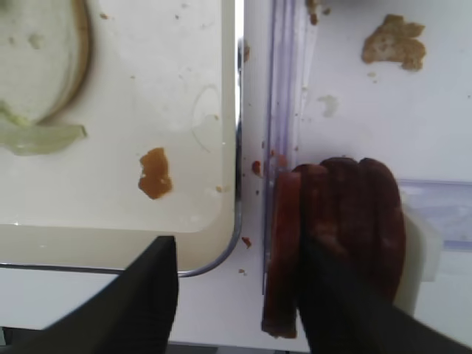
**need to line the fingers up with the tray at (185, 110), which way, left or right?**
left

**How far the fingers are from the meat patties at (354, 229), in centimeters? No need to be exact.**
about 4 centimeters

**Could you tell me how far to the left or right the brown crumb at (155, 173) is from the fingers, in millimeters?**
left: 40 millimeters

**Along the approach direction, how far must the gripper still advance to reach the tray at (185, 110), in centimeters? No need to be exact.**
about 6 centimeters

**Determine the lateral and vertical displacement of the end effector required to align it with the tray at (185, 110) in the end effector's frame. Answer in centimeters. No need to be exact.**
left: 2 centimeters and up: 3 centimeters

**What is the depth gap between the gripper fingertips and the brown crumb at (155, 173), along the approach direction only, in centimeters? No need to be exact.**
about 6 centimeters

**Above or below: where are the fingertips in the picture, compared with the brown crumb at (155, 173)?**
below

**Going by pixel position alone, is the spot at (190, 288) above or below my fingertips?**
below

